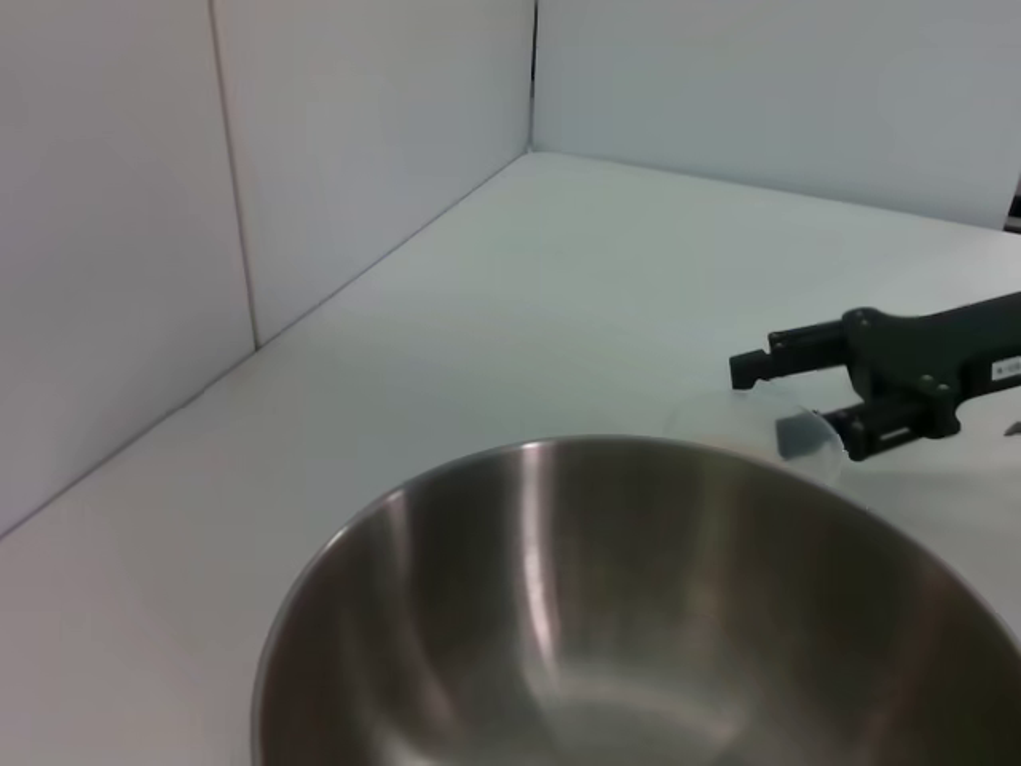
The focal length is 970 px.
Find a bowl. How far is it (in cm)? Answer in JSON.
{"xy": [638, 640], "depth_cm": 38.5}
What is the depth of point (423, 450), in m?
0.507
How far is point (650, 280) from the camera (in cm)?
67.1
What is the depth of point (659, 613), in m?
0.385
